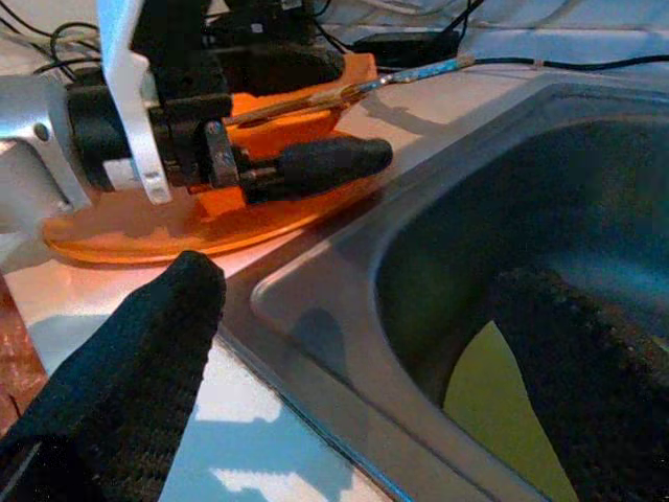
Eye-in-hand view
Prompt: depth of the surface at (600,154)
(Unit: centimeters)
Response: 36.5 centimeters

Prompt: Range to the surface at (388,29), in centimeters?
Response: 60.2 centimeters

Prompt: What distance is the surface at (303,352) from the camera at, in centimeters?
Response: 18.5 centimeters

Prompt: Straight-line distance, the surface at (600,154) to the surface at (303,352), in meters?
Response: 0.331 meters

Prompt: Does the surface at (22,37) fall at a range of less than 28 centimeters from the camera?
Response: No

